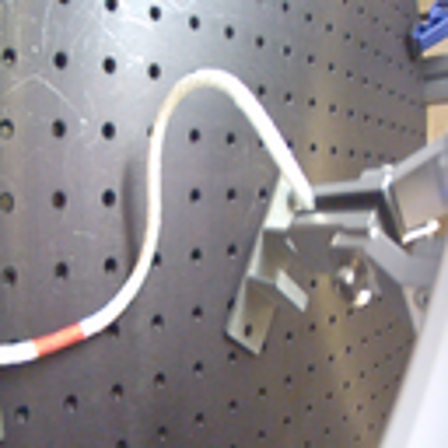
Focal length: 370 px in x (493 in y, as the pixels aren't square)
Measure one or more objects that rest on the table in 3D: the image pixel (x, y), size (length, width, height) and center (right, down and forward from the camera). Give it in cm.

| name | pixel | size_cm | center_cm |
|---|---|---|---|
| metal bracket | [267, 281] | [8.0, 3.0, 2.8] | [3.4, 2.1, 21.8] |

